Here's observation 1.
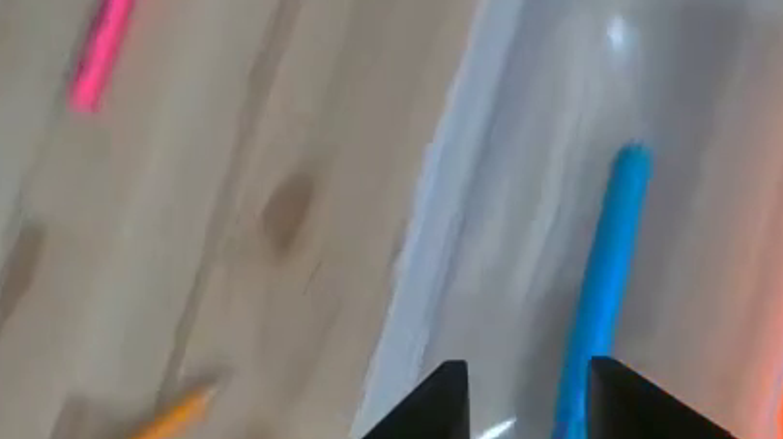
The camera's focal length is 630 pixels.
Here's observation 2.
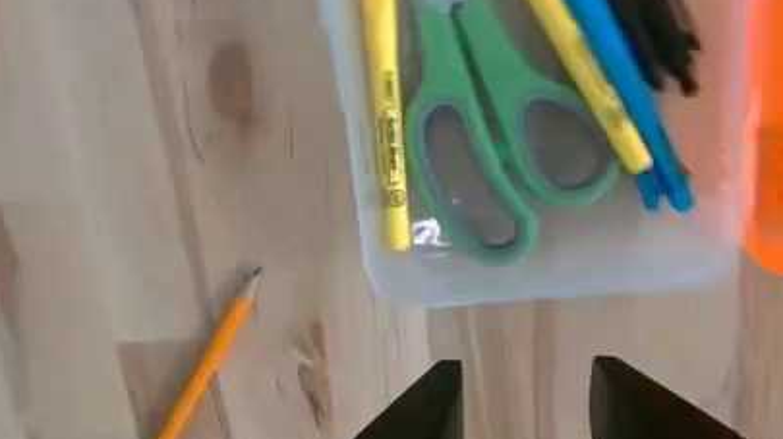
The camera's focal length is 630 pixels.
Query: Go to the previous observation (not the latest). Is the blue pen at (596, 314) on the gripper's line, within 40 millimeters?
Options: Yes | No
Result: No
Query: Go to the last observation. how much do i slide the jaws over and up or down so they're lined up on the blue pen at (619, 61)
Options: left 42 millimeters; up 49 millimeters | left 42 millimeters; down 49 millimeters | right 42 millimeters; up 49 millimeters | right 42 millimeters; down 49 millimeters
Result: right 42 millimeters; up 49 millimeters
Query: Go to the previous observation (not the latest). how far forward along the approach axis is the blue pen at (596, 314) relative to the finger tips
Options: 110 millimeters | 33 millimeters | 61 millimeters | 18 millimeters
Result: 110 millimeters
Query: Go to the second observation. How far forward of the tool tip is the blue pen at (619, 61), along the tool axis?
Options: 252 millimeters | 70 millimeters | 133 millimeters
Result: 133 millimeters
